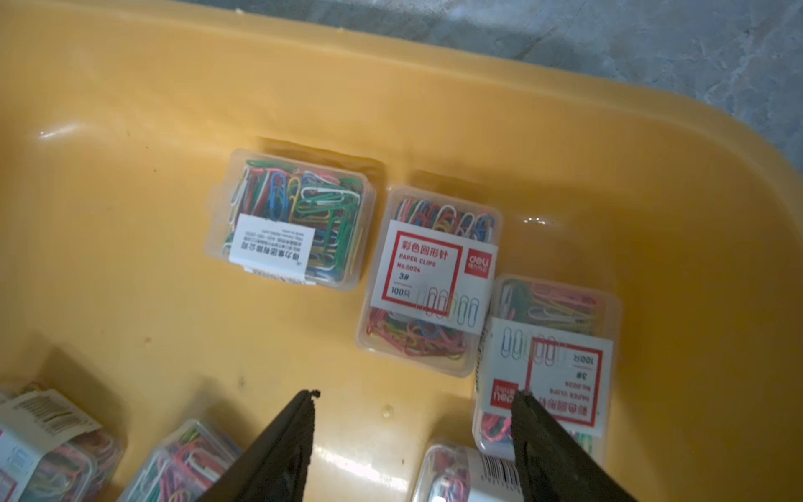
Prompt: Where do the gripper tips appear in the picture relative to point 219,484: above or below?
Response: The gripper tips appear above point 219,484 in the picture.

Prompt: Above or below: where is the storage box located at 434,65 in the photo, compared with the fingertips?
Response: In the photo, the storage box located at 434,65 is above the fingertips.

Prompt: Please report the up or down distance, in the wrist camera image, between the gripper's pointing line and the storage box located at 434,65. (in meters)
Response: Go 0.095 meters up.

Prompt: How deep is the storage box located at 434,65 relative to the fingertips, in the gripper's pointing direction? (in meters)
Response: Around 0.028 meters to go.

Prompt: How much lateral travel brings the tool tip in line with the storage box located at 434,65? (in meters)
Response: 0.006 meters to the right to line up with the storage box located at 434,65.

